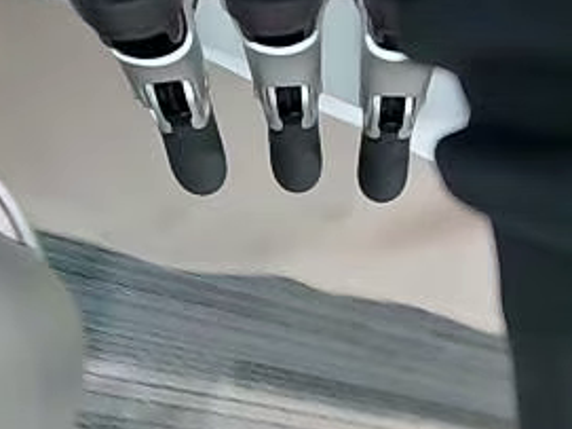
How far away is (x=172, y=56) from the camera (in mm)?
128

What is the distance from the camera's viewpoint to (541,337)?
6.4cm

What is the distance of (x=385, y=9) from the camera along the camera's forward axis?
0.335 feet

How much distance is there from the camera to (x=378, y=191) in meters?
0.183

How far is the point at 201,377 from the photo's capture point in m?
0.588

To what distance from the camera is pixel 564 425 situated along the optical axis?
2.51 inches

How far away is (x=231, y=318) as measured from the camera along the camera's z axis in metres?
0.605

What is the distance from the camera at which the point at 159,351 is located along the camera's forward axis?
575mm

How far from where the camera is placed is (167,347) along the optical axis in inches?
22.76
